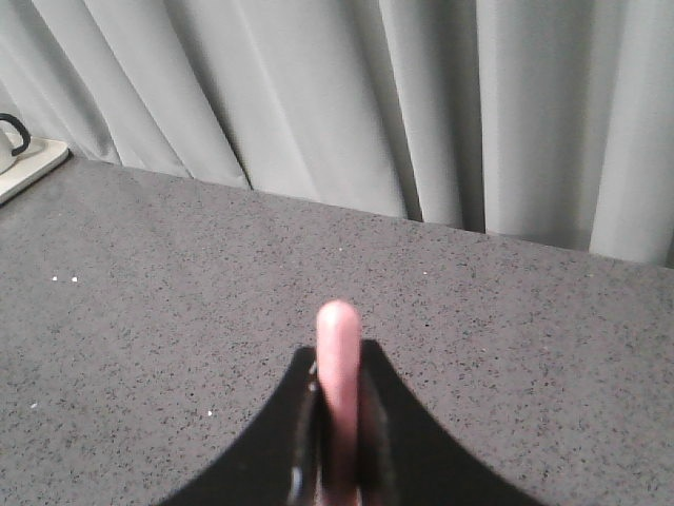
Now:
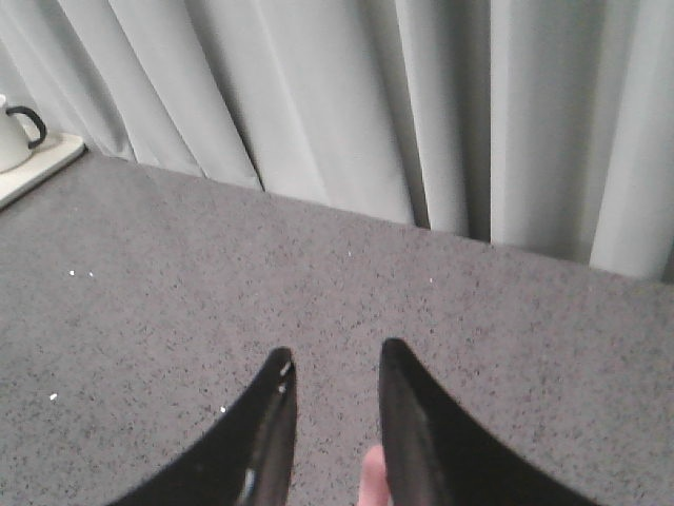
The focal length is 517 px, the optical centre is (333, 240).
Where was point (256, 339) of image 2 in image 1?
[244, 340]
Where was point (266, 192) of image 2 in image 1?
[254, 190]
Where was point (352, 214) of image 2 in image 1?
[343, 209]
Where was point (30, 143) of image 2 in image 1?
[13, 150]
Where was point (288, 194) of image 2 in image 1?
[276, 192]
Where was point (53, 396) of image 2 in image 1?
[33, 405]
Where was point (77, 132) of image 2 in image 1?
[61, 137]
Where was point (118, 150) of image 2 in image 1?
[103, 154]
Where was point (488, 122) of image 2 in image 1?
[479, 107]
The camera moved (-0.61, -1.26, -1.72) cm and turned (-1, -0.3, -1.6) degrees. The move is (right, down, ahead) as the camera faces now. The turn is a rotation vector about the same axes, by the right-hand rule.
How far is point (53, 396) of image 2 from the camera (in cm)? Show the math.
Match in image 1: (33, 405)
Lens distortion: small
With the camera's turn undone = (33, 405) rotated by (1, 0.3, 1.6) degrees = (34, 386)
Parallax in x = 34 - 53 = -19 px
Pixels from centre = 34 - 333 = -299 px
Depth = (focal length × move right - pixels from centre × move ahead) / parallax = (517 × (-0.61) - (-299) × (-1.72)) / (-19) = (-315.37 - 514.28) / (-19) = -829.65 / (-19) = 43.7 cm
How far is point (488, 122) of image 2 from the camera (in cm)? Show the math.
Match in image 1: (479, 107)
Lens distortion: small
With the camera's turn undone = (479, 107) rotated by (1, 0.3, 1.6) degrees = (486, 101)
Parallax in y = 101 - 122 = -21 px
Pixels from centre = 101 - 240 = -139 px
Depth = (focal length × move down - pixels from centre × move ahead) / parallax = (517 × (-1.26) - (-139) × (-1.72)) / (-21) = (-651.42 - 239.08) / (-21) = -890.5 / (-21) = 42.4 cm
